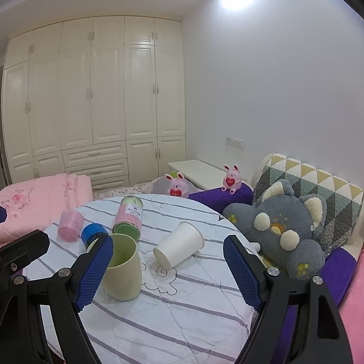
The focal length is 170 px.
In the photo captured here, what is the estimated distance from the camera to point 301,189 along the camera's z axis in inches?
29.65

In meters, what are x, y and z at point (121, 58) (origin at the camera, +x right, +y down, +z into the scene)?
(-0.663, -1.477, 1.586)

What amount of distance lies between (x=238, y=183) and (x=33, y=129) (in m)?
2.134

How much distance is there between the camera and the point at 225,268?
309 mm

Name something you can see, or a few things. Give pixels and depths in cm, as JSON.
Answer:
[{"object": "green cup", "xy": [121, 269], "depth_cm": 19.7}]

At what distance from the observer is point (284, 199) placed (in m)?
0.738

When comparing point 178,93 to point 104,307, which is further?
point 178,93

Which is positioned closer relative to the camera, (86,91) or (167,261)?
(167,261)

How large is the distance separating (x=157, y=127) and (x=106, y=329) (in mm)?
2119

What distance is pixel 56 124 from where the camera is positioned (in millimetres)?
1509

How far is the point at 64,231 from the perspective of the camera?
13.45 inches

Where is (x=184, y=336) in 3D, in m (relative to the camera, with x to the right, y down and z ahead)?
(0.010, 0.218, 0.174)

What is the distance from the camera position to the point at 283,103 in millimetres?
943

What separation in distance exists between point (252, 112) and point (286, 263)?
1088mm

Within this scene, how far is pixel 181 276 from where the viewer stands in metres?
0.293

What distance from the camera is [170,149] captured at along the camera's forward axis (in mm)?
2254

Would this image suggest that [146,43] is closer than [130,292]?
No
